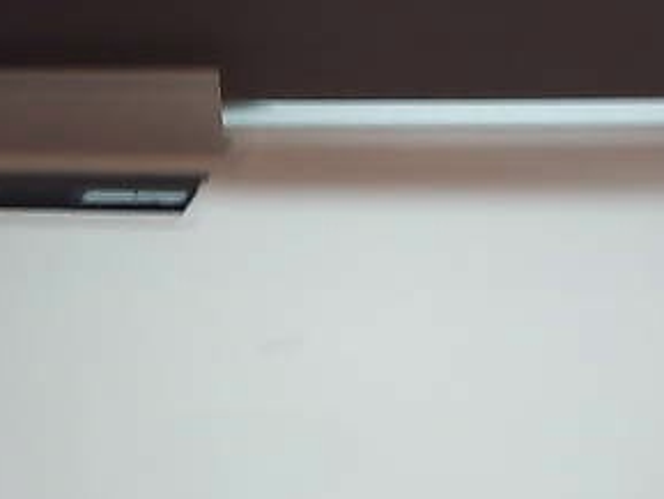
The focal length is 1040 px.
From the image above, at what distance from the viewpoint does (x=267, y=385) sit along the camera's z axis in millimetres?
435

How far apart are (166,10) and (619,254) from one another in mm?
332

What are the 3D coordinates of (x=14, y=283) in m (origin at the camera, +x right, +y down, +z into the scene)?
(-0.160, 0.018, 0.535)

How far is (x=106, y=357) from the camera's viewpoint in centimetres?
46.5

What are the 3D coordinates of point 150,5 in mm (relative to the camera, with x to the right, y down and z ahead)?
(-115, -154, 677)

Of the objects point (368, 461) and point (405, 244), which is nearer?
point (368, 461)

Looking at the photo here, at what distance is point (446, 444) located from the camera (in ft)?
1.277

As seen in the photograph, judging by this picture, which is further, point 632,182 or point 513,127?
point 513,127

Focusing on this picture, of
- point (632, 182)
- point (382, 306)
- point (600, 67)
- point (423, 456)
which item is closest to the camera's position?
point (423, 456)

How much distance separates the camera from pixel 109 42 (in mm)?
695

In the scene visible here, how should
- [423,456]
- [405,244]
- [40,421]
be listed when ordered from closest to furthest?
[423,456] → [40,421] → [405,244]

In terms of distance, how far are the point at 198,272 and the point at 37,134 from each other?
0.218 meters

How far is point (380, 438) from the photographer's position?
396 mm

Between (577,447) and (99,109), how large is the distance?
0.411 metres

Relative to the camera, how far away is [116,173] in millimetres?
662

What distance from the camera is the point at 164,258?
55.0cm

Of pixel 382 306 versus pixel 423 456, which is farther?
pixel 382 306

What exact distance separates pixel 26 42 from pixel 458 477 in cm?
46.8

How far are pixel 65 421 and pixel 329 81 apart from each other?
13.02 inches

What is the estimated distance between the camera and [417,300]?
0.490 meters

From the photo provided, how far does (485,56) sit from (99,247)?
0.870ft

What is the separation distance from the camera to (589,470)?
0.369m

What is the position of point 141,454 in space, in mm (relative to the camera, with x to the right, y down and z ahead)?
(-73, 78, 398)
